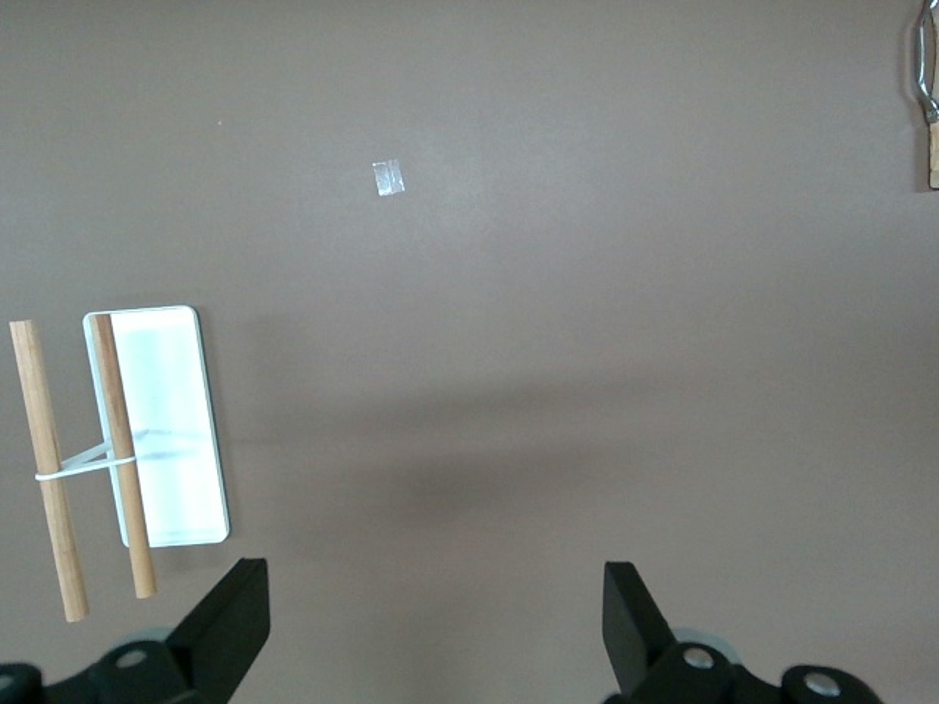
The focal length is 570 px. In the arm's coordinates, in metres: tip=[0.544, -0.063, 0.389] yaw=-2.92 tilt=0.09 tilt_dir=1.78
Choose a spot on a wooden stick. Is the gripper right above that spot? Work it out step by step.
Wooden stick: pixel (31, 363)
Where the gripper would land: (463, 351)
Gap right in the picture ~ -0.315 m
Gap up in the picture ~ 0.021 m (measured in the arm's xy plane; from this camera angle, the point appears below the landing spot)
Picture right, in the arm's axes = (cos(yaw), sin(yaw)) = (cos(-2.92), sin(-2.92)) = (-0.976, -0.220)
Picture up, in the arm's axes = (-sin(yaw), cos(yaw)) = (0.220, -0.976)
Move = gap right * picture right + gap up * picture up = -0.315 * (-0.976, -0.220) + 0.021 * (0.220, -0.976) = (0.312, 0.049) m
New position = tip + move = (0.544, -0.063) + (0.312, 0.049) = (0.856, -0.014) m
Distance to move = sqrt(0.312**2 + 0.049**2) = 0.316 m
Lined up (within 0.02 m)? 0.316 >= 0.02, so no
